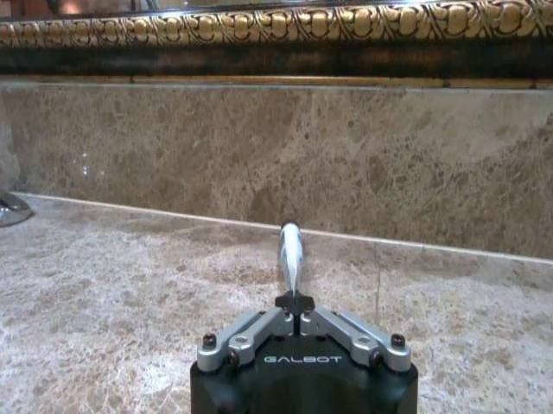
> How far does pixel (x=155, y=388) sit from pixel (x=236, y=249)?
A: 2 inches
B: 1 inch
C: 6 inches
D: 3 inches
C
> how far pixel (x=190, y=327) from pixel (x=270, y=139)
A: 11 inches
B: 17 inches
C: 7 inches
C
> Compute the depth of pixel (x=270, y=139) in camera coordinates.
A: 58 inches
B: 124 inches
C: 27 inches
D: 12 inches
D
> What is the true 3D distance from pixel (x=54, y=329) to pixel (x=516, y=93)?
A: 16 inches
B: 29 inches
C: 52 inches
A
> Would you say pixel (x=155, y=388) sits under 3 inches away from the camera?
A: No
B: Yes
A
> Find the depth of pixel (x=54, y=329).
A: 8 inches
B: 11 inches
A
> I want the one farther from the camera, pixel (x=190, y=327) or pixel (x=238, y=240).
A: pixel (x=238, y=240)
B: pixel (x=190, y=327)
A
